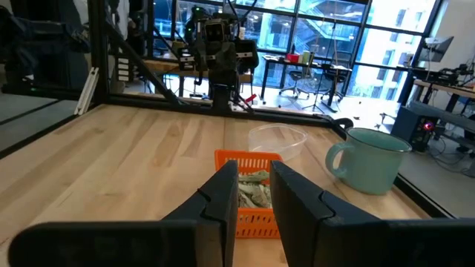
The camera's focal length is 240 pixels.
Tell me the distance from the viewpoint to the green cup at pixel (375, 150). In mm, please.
408mm
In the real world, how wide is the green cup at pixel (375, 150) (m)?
0.111m
